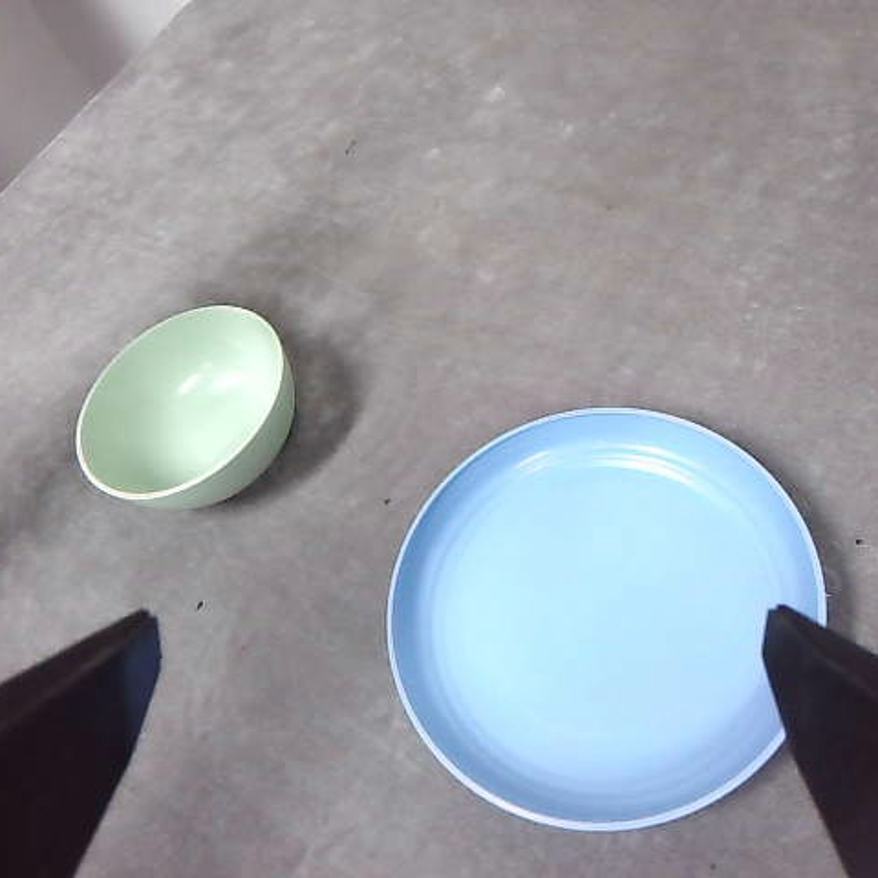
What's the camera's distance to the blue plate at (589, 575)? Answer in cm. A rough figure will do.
Approx. 41 cm.
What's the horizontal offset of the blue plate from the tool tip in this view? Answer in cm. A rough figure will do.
Right 6 cm.
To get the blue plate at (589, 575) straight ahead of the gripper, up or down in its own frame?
Down.
